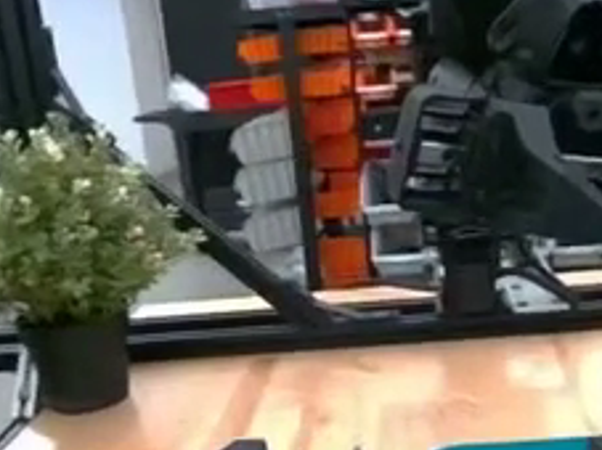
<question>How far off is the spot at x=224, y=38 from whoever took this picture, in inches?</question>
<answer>Its depth is about 190.9 in.</answer>
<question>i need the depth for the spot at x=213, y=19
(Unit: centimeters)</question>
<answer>Approximately 483.9 cm.</answer>
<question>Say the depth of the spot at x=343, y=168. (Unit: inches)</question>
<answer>I'd say 107.0 in.</answer>
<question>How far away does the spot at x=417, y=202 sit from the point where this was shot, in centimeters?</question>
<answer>39.7 cm, roughly.</answer>
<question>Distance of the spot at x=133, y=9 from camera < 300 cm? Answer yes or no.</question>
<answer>No.</answer>
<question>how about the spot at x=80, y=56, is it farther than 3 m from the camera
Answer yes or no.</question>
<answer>Yes.</answer>
